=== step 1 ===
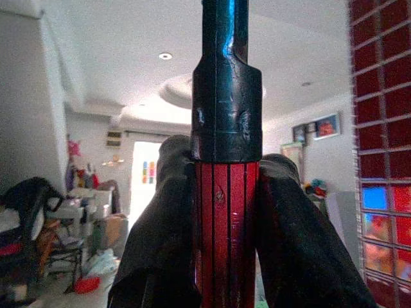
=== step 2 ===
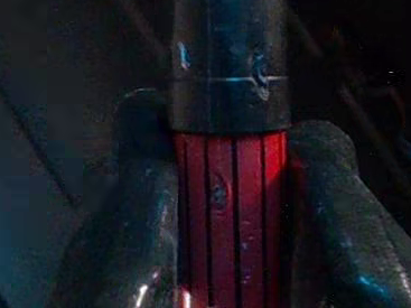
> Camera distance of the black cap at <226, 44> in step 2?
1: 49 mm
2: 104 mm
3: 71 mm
3
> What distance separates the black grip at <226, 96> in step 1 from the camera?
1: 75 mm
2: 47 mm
1
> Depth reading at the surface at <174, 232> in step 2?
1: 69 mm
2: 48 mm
1
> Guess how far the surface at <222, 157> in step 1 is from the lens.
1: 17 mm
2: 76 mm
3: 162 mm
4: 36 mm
2
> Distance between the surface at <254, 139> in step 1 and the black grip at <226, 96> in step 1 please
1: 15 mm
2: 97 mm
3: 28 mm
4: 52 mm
1
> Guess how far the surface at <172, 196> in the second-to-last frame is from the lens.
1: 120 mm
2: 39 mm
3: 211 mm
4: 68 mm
4
